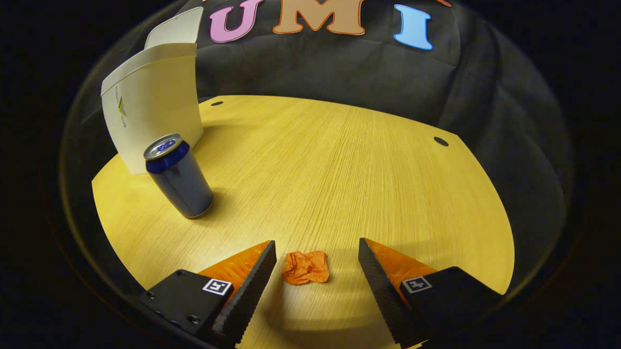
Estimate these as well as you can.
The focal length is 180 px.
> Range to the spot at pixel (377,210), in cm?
20.9 centimeters
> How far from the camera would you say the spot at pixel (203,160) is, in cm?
28.1 centimeters
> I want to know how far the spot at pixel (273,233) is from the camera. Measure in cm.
17.7 centimeters
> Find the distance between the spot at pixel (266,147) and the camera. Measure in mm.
315 millimeters
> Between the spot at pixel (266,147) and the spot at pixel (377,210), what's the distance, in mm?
225 millimeters
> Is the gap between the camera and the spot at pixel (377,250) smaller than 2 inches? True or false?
false
